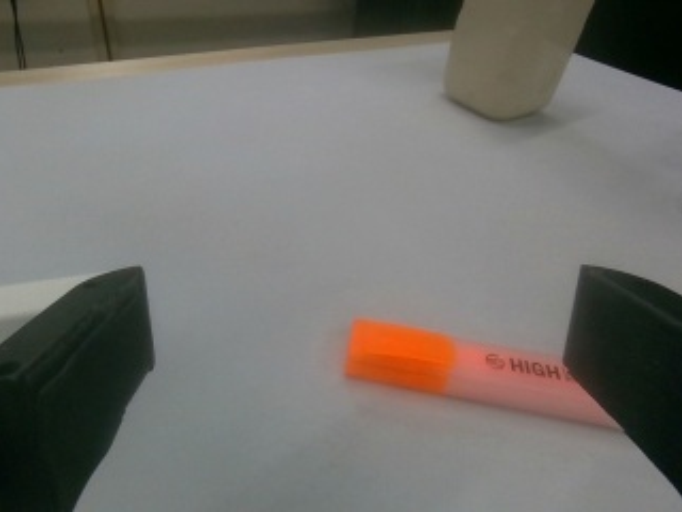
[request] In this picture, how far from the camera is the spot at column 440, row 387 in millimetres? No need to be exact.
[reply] 182 millimetres
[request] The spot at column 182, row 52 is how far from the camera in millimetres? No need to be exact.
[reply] 1491 millimetres
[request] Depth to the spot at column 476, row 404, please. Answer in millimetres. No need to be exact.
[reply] 186 millimetres
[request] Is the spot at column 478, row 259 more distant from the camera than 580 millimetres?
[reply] No
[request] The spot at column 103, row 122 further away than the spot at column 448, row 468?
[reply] Yes
